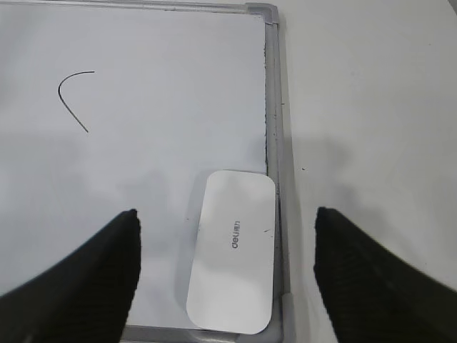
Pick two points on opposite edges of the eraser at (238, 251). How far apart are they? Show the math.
Physical span ≈ 6.3 cm
Edges: (195, 247), (273, 256)
Apparent span = √((273 - 195)² + (256 - 247)²) = 79 px
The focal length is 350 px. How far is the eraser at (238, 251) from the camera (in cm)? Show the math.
Distance = focal length × physical span / apparent span = 350 × 6.3 / 79 = 27.9 cm
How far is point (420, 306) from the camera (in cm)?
6.6
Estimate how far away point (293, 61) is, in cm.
46.9
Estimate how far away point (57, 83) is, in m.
0.43
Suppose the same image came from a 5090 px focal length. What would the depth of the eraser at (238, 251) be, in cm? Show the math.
Distance = focal length × physical span / apparent span = 5090 × 6.3 / 79 = 405.9 cm
